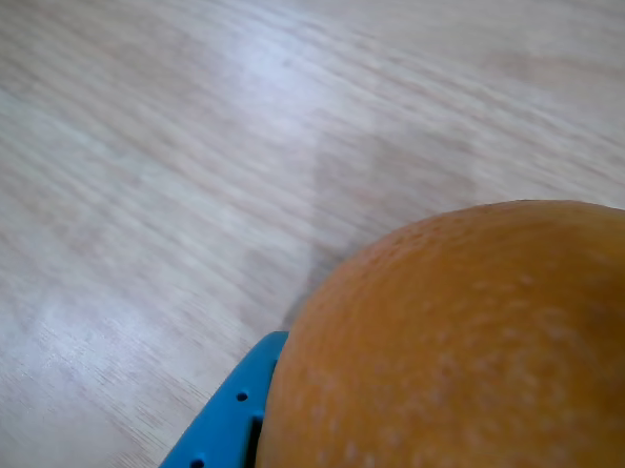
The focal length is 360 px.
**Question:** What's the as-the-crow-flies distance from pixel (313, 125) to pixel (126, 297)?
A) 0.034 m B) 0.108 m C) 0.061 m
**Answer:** B

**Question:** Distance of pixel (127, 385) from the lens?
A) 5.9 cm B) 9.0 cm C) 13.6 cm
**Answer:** C

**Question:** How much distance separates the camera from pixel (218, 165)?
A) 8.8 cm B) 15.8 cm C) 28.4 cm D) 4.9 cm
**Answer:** B

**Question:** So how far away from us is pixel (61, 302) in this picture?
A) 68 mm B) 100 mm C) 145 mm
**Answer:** C

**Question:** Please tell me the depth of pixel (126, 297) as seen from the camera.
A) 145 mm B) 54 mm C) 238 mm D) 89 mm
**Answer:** A

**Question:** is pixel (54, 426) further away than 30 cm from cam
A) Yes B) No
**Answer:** B

